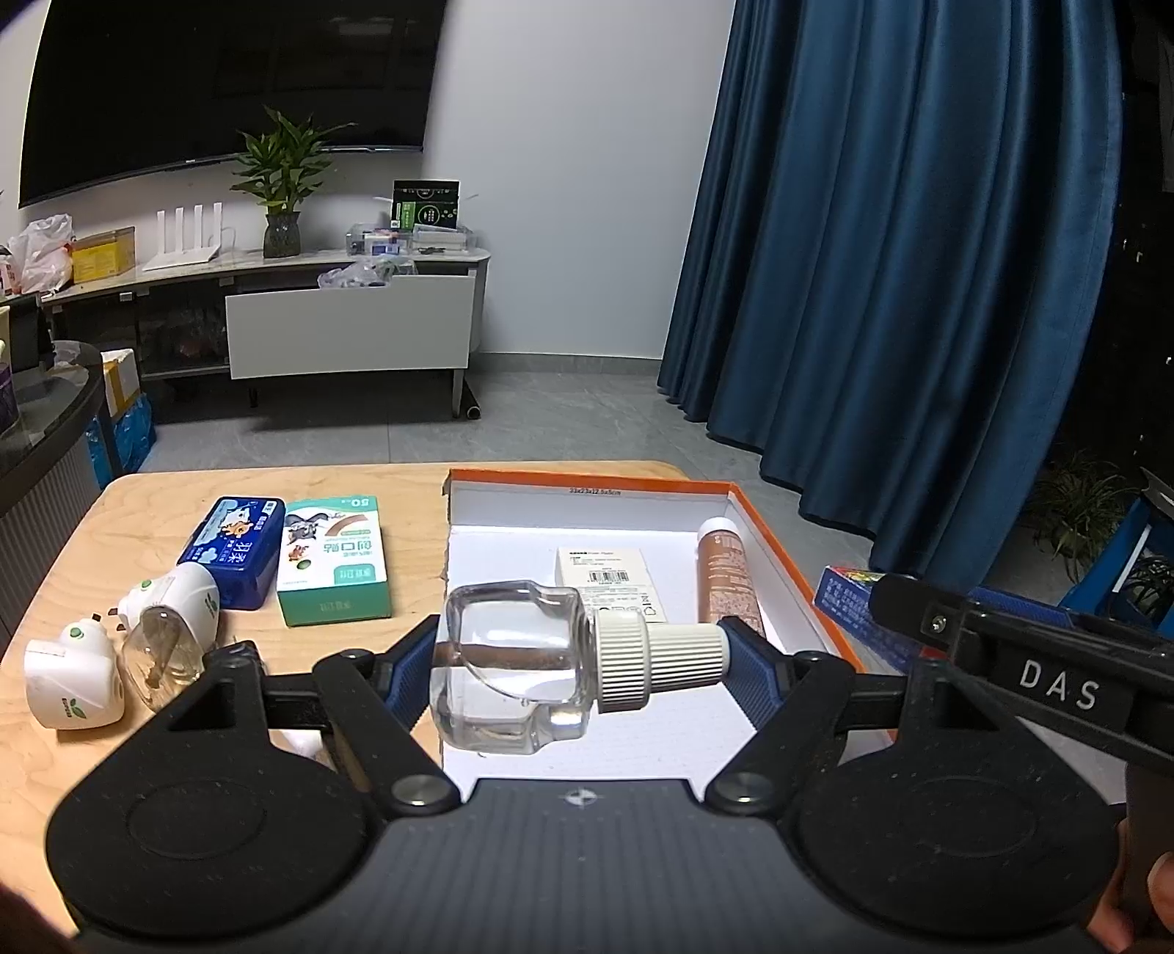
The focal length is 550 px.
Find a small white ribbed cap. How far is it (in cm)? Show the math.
Position in the image: (642, 657)
Edge pixels: (596, 661), (728, 655)
Apparent size = sqrt((728 - 596)**2 + (661 - 655)**2) = 132 px
True size ~ 2.9 cm
Depth = focal length * true size / apparent size = 550 * 2.9 / 132 = 12.1 cm
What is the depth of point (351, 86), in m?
1.129
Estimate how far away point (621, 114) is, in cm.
143.5
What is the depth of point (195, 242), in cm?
118.1
